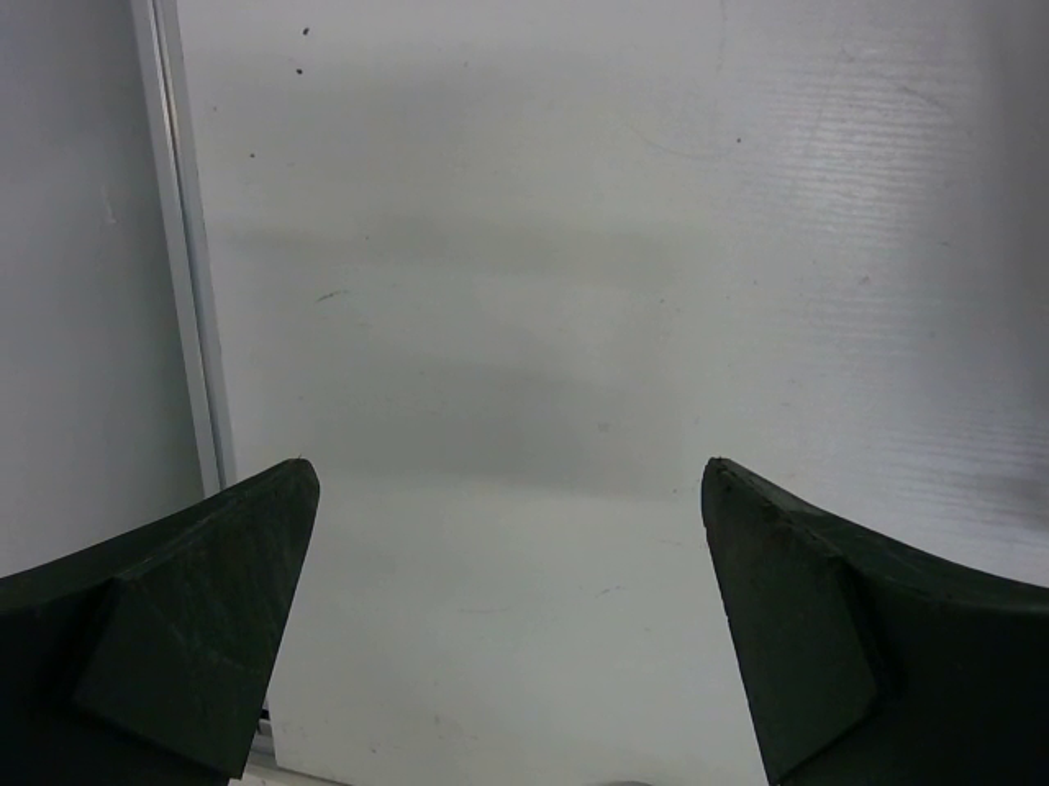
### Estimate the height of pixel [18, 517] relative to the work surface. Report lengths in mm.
23

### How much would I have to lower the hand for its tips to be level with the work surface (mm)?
90

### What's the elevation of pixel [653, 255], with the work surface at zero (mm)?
0

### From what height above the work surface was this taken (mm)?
218

